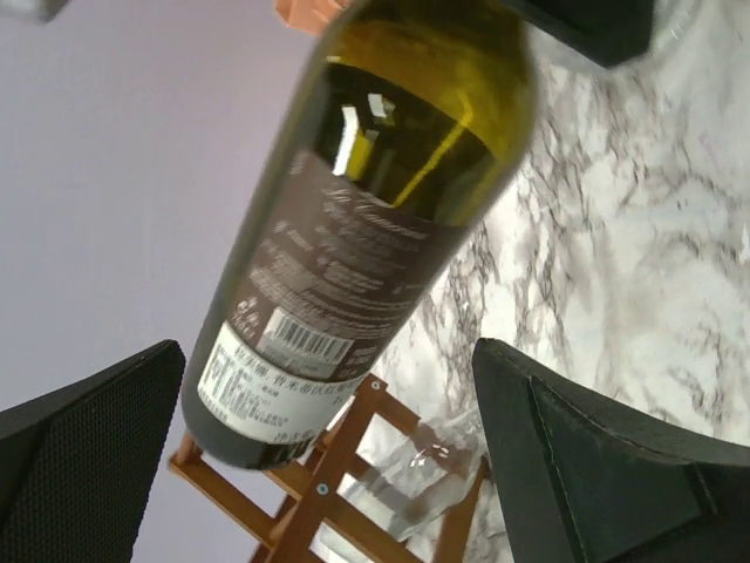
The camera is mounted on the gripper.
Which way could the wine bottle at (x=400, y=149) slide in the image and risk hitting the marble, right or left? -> Right
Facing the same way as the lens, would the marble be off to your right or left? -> Right
